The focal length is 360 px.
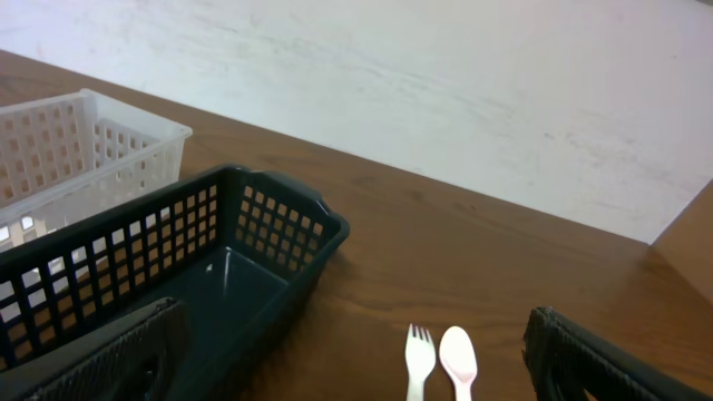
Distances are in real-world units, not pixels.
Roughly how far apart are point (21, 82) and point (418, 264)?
1.997 ft

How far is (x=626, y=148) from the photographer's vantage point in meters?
0.566

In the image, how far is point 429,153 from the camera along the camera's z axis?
603mm

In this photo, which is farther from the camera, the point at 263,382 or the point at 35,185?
the point at 35,185

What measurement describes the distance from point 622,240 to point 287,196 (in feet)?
2.072

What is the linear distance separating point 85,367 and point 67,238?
183mm

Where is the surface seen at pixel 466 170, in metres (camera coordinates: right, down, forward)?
(0.192, -0.047, 0.613)

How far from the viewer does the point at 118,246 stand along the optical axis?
0.783ft

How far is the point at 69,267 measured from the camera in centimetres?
21.2

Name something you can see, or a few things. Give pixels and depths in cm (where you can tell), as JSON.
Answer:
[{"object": "black basket", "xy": [223, 256], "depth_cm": 33.7}, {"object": "fork", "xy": [419, 353], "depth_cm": 30.6}, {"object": "clear basket", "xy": [78, 145]}]

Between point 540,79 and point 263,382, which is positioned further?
point 540,79

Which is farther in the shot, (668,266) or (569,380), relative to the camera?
(668,266)

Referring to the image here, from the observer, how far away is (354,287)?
0.355 m

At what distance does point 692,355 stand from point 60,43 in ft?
3.173

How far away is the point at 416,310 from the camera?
0.352 metres

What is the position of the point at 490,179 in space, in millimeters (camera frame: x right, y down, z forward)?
(235, -32, 618)

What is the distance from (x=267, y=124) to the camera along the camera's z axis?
23.78 inches

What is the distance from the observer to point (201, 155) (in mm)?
483
